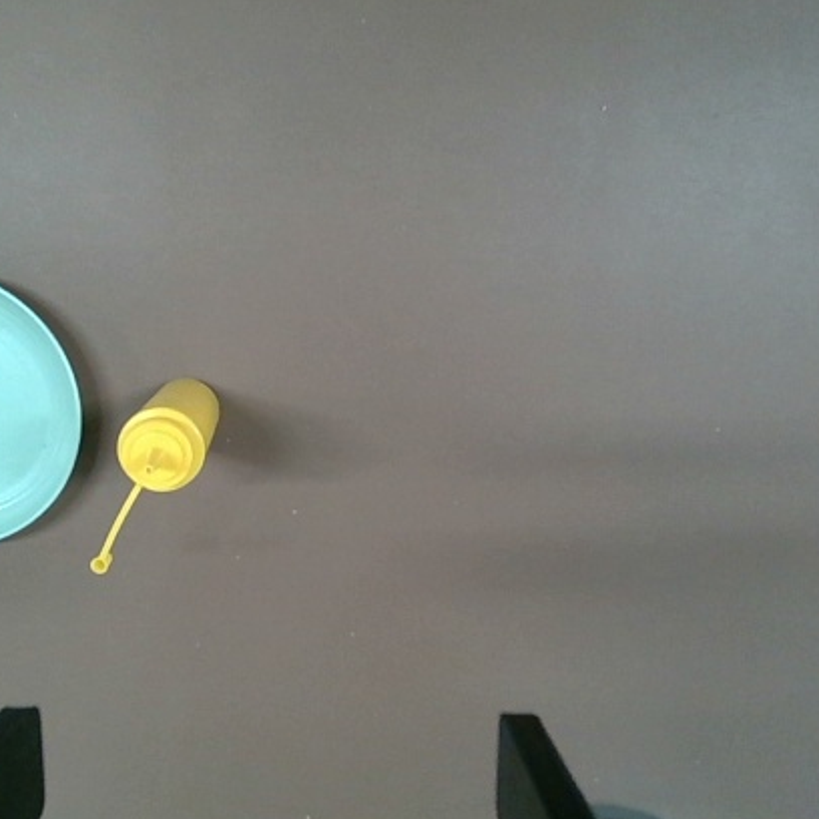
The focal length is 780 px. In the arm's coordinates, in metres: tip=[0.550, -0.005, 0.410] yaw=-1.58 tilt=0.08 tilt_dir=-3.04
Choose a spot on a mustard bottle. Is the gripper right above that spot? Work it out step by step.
Mustard bottle: pixel (169, 434)
Going straight down, the gripper lands at: (302, 419)
Gap right in the image ≈ -0.069 m
Gap up in the image ≈ 0.016 m
Image right, in the arm's axes = (cos(yaw), sin(yaw)) = (cos(-1.58), sin(-1.58)) = (-0.009, -1.000)
Image up, in the arm's axes = (-sin(yaw), cos(yaw)) = (1.000, -0.009)
Move = gap right × image right + gap up × image up = -0.069 × (-0.009, -1.000) + 0.016 × (1.000, -0.009) = (0.017, 0.069) m
Goal = tip + move = (0.550, -0.005) + (0.017, 0.069) = (0.567, 0.064) m
Distance to move = √(0.017² + 0.069²) = 0.071 m
Lined up (within 0.02 m)? 0.071 ≥ 0.02, so no
